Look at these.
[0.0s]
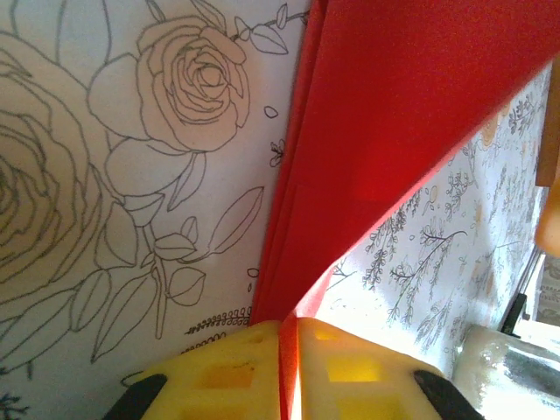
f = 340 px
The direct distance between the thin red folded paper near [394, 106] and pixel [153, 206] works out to 0.062 metres.
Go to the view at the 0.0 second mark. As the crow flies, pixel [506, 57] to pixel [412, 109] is 0.023 metres.
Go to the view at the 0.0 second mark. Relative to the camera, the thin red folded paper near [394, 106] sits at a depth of 0.085 metres.
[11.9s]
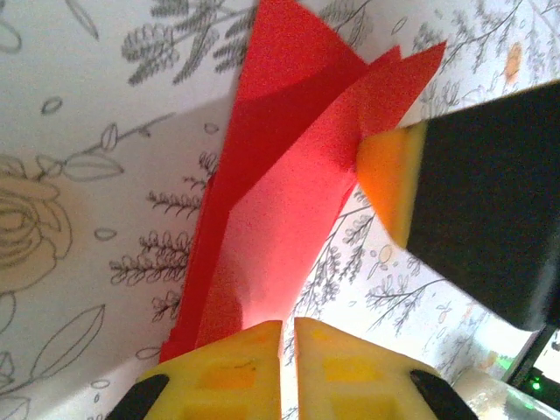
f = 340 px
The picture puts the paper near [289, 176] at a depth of 0.109 metres.
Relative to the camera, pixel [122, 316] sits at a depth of 0.088 metres.
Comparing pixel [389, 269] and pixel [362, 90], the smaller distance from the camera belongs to pixel [362, 90].
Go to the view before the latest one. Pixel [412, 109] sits 0.084 metres from the camera.
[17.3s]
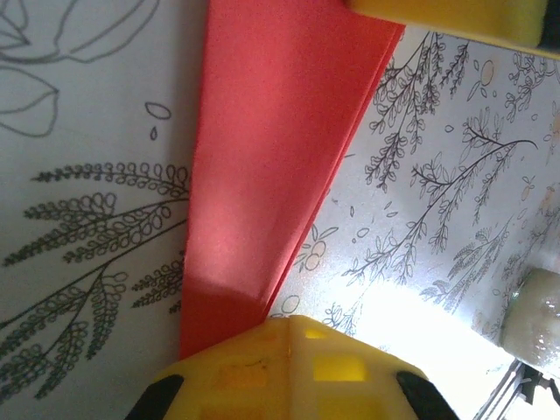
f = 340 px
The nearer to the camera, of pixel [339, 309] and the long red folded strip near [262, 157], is the long red folded strip near [262, 157].
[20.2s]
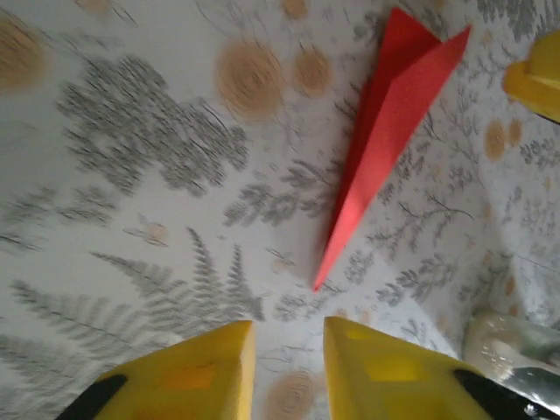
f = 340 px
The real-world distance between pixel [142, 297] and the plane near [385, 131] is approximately 0.168 metres.
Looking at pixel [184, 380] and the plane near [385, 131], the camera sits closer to pixel [184, 380].
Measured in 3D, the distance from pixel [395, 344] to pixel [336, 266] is 0.154 metres.
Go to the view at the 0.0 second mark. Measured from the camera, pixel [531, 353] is 0.257 metres away.
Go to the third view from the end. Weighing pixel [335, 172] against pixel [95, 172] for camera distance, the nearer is pixel [95, 172].
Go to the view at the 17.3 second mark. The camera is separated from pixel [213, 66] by 0.062 metres.
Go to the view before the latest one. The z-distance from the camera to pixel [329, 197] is 0.091 metres.
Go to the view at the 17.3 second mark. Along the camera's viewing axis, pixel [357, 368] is 0.070 metres out.
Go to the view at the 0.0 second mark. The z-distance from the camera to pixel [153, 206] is 0.066 metres.
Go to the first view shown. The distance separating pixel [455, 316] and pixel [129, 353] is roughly 0.236 metres.
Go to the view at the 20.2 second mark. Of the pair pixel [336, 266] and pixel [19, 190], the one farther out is pixel [336, 266].
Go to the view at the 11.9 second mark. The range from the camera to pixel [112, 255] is 0.083 metres.
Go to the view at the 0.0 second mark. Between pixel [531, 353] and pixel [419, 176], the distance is 0.261 metres.
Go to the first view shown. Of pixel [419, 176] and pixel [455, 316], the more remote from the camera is pixel [455, 316].
